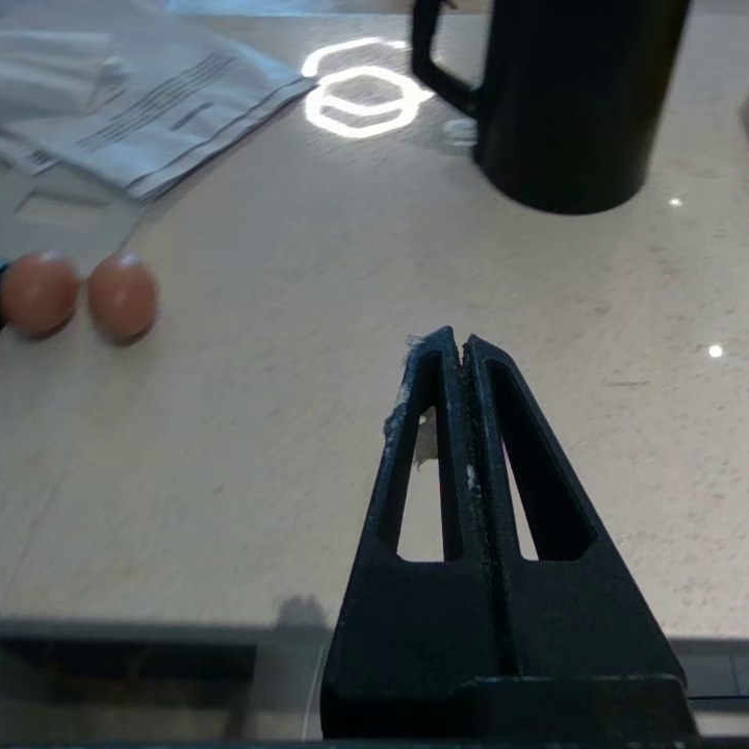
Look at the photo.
From this photo, how wide is the egg at (121, 284)?
(1) 44mm (2) 23mm
Answer:
1
How much distance separates the camera from the egg at (121, 284)?
(1) 426mm (2) 736mm
Answer:
1
